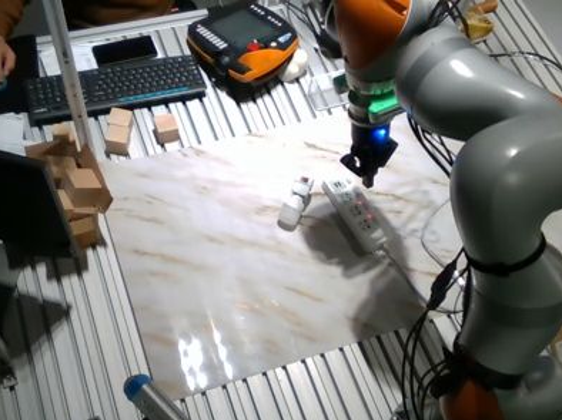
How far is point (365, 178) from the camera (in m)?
1.32
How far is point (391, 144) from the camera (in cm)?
129.4
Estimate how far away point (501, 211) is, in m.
0.80
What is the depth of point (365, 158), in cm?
127.3
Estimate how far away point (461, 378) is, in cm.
95.5
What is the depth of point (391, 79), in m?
1.12
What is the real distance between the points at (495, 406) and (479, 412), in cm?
2.4
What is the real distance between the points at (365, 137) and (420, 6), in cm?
25.6
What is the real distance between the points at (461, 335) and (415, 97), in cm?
35.8
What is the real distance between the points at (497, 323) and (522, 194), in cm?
20.9
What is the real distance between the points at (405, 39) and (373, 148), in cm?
25.3
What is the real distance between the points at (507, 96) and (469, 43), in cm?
10.3
